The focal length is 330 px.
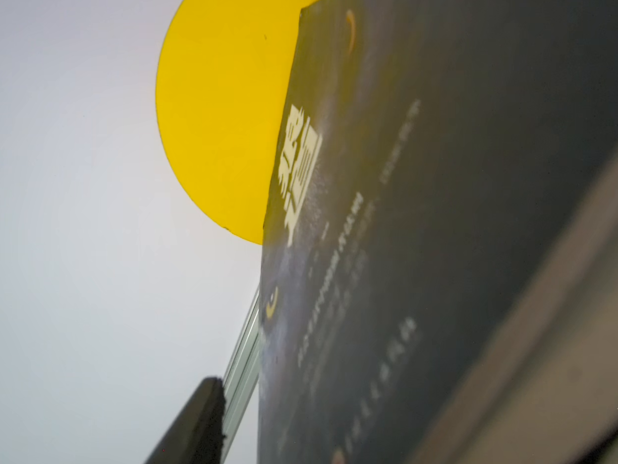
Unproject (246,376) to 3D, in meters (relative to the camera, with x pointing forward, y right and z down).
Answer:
(0.410, -0.075, 0.158)

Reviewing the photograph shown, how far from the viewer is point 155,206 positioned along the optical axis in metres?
0.34

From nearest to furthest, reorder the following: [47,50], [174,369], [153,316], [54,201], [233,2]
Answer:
[233,2]
[47,50]
[54,201]
[153,316]
[174,369]

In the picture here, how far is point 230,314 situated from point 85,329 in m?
0.16

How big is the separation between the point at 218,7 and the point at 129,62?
0.453 feet

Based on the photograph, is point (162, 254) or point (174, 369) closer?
point (162, 254)

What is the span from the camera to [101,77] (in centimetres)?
28.3

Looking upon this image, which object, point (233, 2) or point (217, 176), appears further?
point (217, 176)

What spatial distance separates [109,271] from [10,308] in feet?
0.34

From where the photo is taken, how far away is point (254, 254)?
0.38m

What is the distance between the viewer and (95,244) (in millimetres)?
335

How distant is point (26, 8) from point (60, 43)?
33 mm

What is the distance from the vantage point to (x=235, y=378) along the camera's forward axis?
40.4cm

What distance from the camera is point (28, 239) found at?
0.32 m

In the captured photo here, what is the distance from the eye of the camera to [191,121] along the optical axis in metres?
0.22

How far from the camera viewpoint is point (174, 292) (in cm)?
37.4

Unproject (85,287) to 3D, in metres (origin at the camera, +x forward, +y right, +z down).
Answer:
(0.348, -0.237, 0.054)
